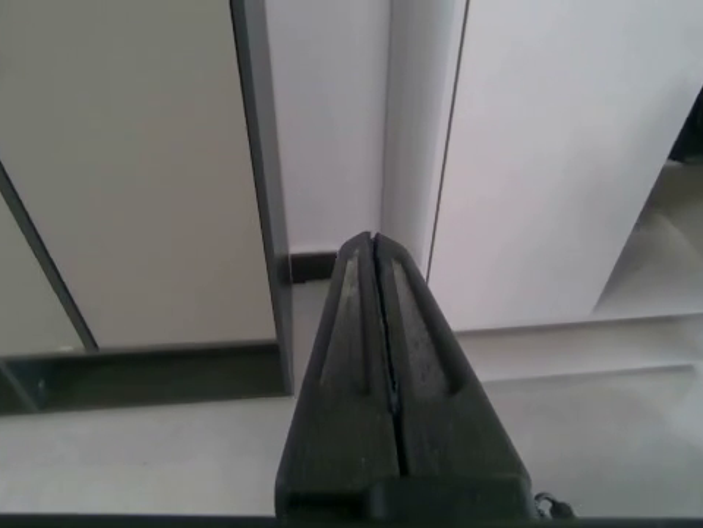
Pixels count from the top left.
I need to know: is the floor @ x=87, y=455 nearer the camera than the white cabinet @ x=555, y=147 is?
no
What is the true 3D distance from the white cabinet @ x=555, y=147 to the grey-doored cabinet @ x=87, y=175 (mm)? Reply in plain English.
Going straight from the white cabinet @ x=555, y=147 to the grey-doored cabinet @ x=87, y=175 covers 429 millimetres.
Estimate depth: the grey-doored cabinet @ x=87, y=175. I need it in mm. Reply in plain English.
The grey-doored cabinet @ x=87, y=175 lies at roughly 419 millimetres from the camera.
